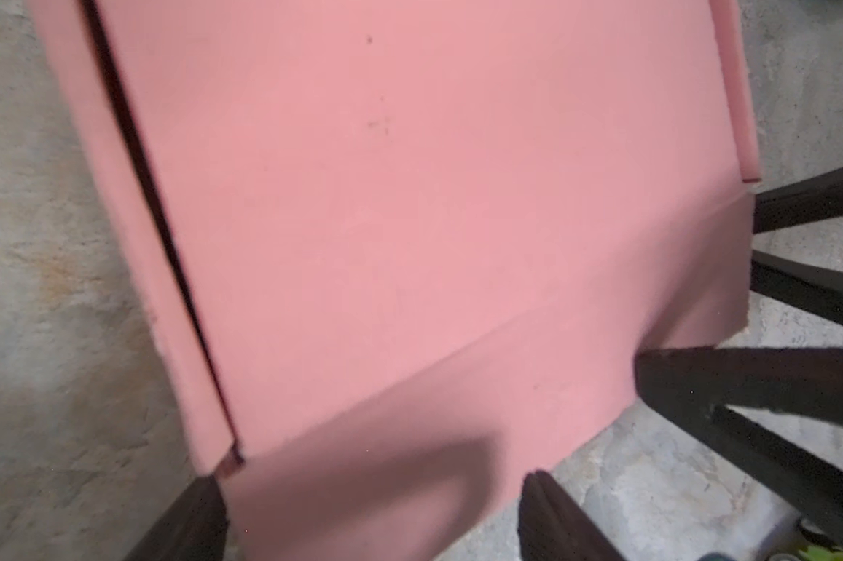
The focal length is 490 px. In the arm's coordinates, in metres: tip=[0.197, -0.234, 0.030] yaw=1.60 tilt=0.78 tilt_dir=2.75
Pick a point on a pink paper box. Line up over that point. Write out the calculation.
Pink paper box: at (416, 56)
Going straight down, the gripper lands at: (368, 500)
Offset right in the picture: about 0.001 m
Offset up in the picture: about 0.076 m
Picture right, in the arm's axes = (cos(yaw), sin(yaw)) = (cos(1.60), sin(1.60)) = (-0.029, 1.000)
Picture up, in the arm's axes = (-sin(yaw), cos(yaw)) = (-1.000, -0.029)
Move = offset right * picture right + offset up * picture up = 0.001 * (-0.029, 1.000) + 0.076 * (-1.000, -0.029) = (-0.076, -0.001) m
Target = tip + move = (0.197, -0.234) + (-0.076, -0.001) = (0.121, -0.235) m
Distance to move = sqrt((-0.076)^2 + (-0.001)^2) = 0.076 m
Lined up before the move (within 0.02 m)? 0.076 >= 0.02, so no
